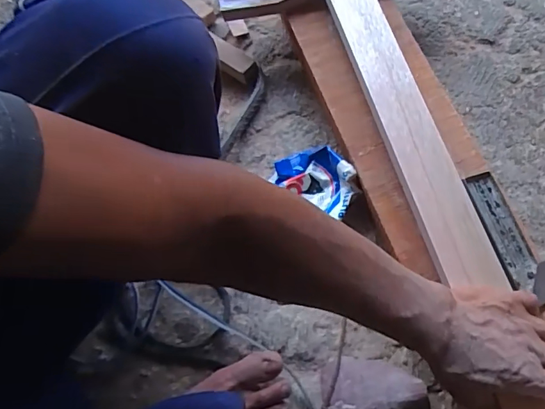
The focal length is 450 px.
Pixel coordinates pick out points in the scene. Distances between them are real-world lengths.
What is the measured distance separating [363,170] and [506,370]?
26.6 cm

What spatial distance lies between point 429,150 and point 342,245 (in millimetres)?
212

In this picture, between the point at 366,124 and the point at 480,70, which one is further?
the point at 480,70

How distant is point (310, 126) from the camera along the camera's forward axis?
636 mm

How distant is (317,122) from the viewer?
63.6 cm

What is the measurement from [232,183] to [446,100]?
37.4 cm

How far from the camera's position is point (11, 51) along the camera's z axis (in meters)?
0.29

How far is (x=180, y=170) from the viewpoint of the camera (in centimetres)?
28.2

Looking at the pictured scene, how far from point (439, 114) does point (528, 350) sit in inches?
11.74

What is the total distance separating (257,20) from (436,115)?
33.0 centimetres

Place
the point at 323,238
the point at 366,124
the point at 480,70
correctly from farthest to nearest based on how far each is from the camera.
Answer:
the point at 480,70 → the point at 366,124 → the point at 323,238

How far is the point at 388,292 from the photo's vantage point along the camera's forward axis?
1.158ft

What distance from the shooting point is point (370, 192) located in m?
0.53

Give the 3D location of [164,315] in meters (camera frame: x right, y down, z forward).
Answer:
(-0.118, 0.126, 0.596)

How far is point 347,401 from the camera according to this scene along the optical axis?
1.697 feet

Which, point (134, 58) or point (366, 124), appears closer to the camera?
point (134, 58)

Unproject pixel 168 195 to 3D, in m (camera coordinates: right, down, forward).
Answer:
(-0.055, -0.007, 0.272)

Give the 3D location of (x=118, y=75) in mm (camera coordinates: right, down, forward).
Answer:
(-87, -78, 284)

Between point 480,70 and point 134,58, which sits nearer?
point 134,58

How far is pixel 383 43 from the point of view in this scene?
52.7 centimetres

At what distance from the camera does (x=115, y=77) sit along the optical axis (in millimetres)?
285

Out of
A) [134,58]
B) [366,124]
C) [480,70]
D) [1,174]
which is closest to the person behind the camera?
[1,174]

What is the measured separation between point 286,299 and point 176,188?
0.13m
